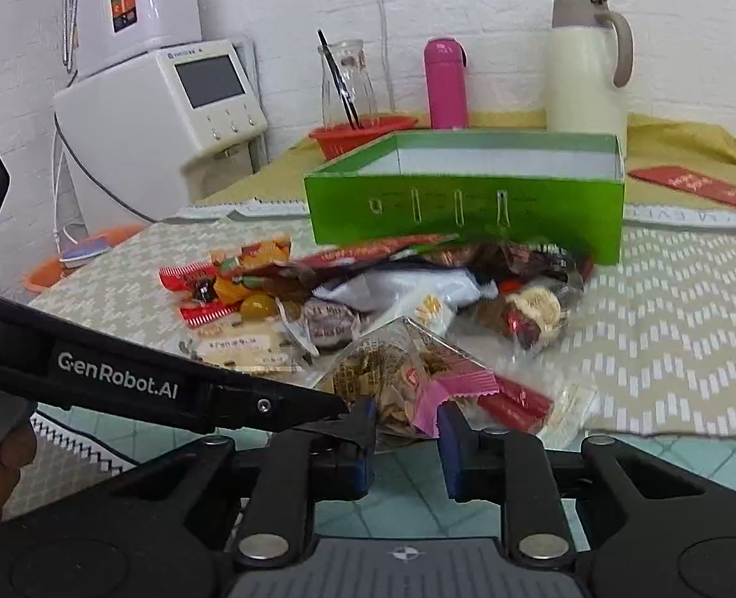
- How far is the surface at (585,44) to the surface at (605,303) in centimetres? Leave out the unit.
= 48
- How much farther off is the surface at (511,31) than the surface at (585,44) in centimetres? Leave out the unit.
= 13
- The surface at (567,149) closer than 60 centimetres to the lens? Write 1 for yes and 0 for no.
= 1
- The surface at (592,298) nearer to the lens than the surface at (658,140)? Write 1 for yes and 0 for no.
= 1
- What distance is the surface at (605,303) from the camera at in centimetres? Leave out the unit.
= 29
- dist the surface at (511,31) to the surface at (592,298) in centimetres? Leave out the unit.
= 60
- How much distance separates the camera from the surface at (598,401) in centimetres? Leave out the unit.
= 21
